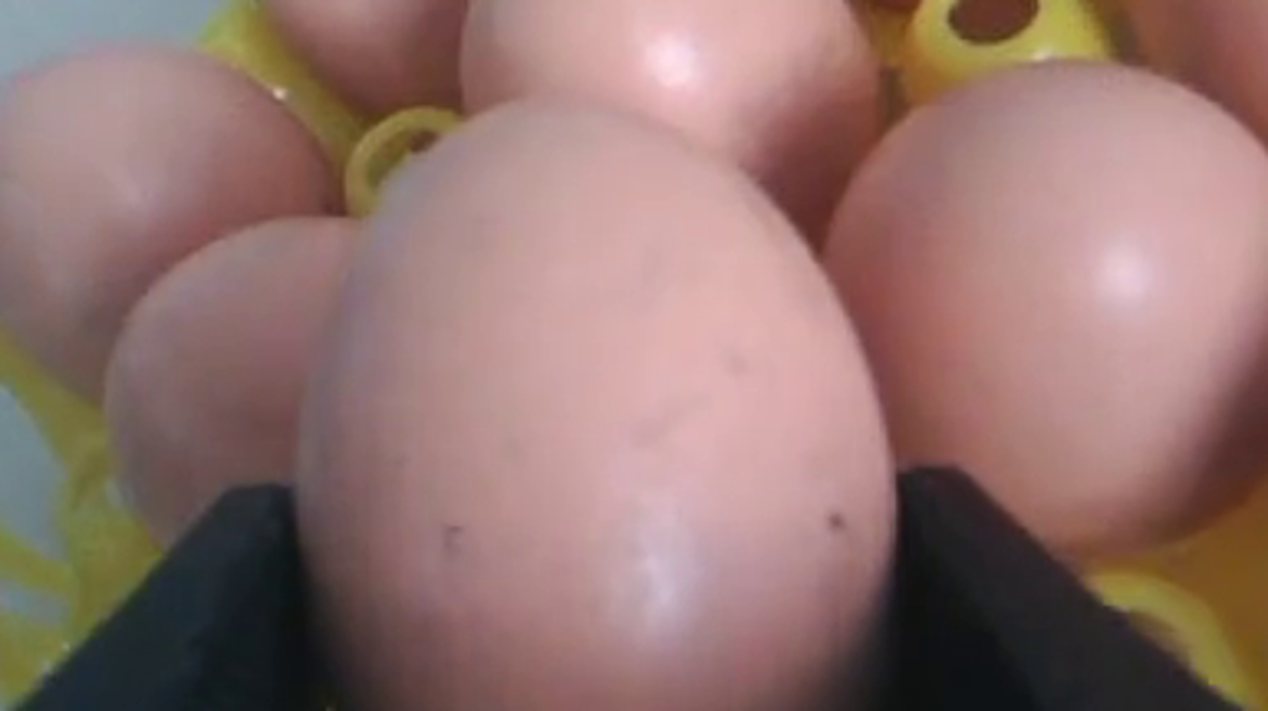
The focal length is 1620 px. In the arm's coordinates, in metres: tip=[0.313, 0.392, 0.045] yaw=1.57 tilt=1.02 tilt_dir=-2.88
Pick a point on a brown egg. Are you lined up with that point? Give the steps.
Brown egg: at (597, 525)
Spot straight below the gripper: (592, 602)
Offset right in the picture ~ 0.011 m
Offset up in the picture ~ -0.006 m (measured parallel to the ground, though from here the point appears above the landing spot)
Picture right, in the arm's axes = (cos(yaw), sin(yaw)) = (cos(1.57), sin(1.57)) = (0.001, 1.000)
Picture up, in the arm's axes = (-sin(yaw), cos(yaw)) = (-1.000, 0.001)
Move = offset right * picture right + offset up * picture up = 0.011 * (0.001, 1.000) + (-0.006) * (-1.000, 0.001) = (0.006, 0.011) m
Target = tip + move = (0.313, 0.392) + (0.006, 0.011) = (0.319, 0.403) m
Distance to move = sqrt(0.006**2 + 0.011**2) = 0.013 m
Lined up (within 0.02 m)? 0.013 < 0.02, so yes
